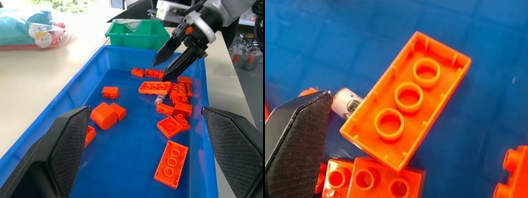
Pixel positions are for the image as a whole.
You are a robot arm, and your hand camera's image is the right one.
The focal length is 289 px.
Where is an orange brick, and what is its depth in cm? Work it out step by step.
Position in the image: (406, 100)
Opposite edges: (369, 153), (440, 43)
Apparent span = √((440 - 369)² + (153 - 43)²) = 131 px
Actual span ≈ 6.0 cm
Depth = focal length × actual span / apparent span = 289 × 6.0 / 131 = 13.2 cm
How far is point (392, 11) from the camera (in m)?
0.17
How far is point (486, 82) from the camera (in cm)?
15.0
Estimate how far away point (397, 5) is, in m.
0.17
